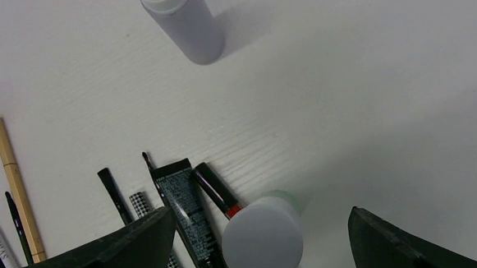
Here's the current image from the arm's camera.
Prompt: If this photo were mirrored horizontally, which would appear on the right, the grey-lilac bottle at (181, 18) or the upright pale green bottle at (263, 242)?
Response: The grey-lilac bottle.

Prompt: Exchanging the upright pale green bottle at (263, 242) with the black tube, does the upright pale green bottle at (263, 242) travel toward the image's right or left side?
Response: Left.

